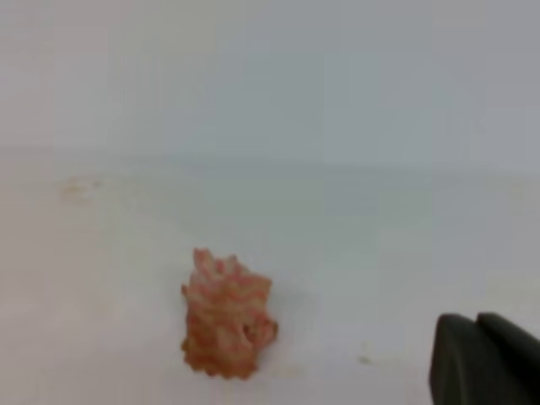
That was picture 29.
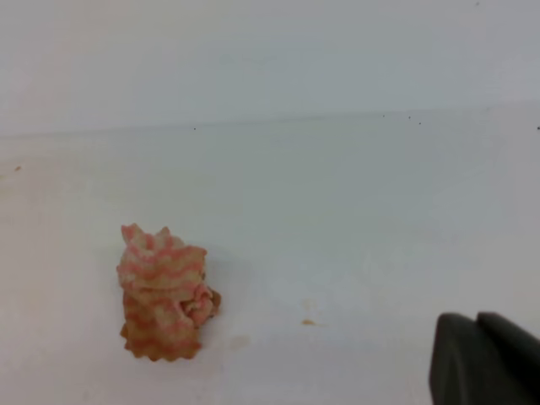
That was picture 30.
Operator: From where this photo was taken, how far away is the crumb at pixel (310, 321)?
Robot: 29.2 cm
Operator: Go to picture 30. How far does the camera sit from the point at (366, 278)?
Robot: 32.6 cm
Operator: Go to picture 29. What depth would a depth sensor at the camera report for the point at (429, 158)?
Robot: 57.7 cm
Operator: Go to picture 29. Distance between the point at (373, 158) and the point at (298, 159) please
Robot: 10.5 cm
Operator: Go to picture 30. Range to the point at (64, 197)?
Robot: 40.1 cm
